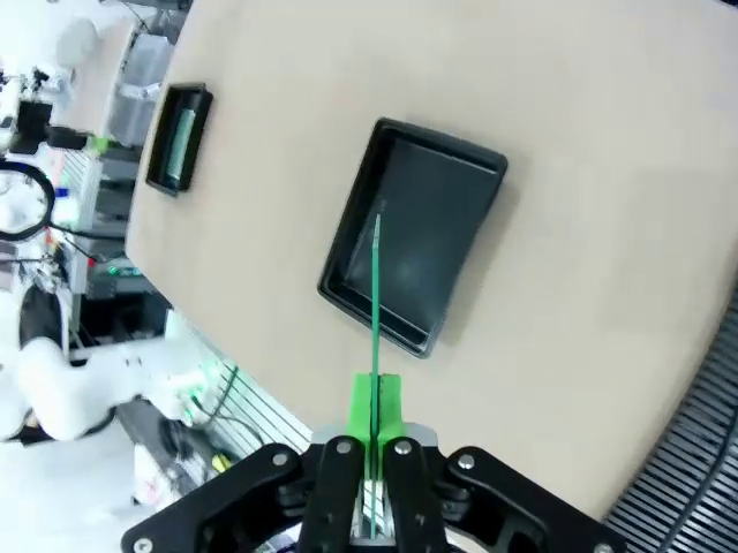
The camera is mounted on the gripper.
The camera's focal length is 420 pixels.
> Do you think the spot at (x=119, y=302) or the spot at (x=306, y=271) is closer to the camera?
The spot at (x=306, y=271).
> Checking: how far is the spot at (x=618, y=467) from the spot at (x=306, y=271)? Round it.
39 cm.
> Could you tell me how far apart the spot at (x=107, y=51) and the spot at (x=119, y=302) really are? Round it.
148 cm.
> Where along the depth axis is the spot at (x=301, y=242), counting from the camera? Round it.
48 cm.
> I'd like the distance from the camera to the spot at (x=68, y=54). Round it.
131 cm.
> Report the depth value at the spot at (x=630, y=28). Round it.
26 cm.
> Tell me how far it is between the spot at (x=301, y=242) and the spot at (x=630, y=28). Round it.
42 cm.
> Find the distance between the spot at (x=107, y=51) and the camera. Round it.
131 cm.
